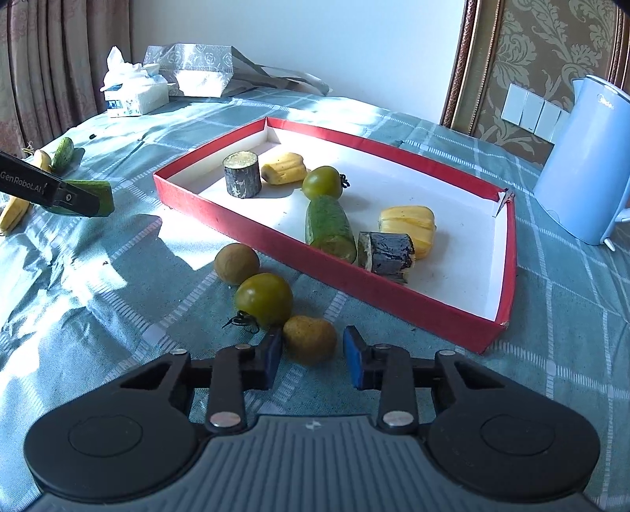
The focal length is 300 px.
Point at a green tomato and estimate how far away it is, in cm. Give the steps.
Position in the image: (263, 295)
Endpoints: (253, 316), (282, 277)
Span in the image = sqrt((282 - 253)**2 + (316 - 277)**2) = 49 px
True span ~ 2.9 cm
Depth = focal length * true span / span in the image = 300 * 2.9 / 49 = 17.8 cm
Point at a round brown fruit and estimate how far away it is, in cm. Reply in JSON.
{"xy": [237, 262], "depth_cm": 18.9}
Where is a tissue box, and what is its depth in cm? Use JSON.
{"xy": [123, 102], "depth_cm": 45.7}
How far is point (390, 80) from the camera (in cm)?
58.6
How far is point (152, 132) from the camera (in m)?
0.40
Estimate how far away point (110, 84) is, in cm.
45.3
